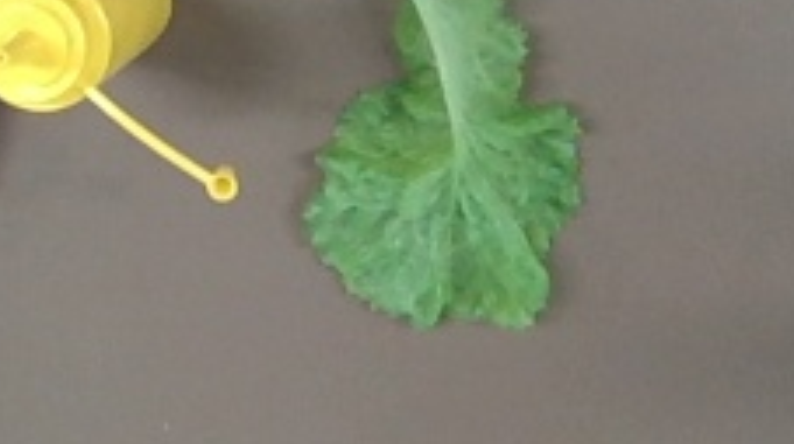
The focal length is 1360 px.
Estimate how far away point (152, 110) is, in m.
0.590
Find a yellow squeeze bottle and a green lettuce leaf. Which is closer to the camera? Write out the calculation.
Yellow squeeze bottle: pixel (64, 26), depth ≈ 43.0 cm
Green lettuce leaf: pixel (445, 201), depth ≈ 57.6 cm
Comparison: 43.0 < 57.6
Closer to the camera: yellow squeeze bottle
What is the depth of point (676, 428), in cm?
61.4
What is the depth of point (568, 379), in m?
0.611
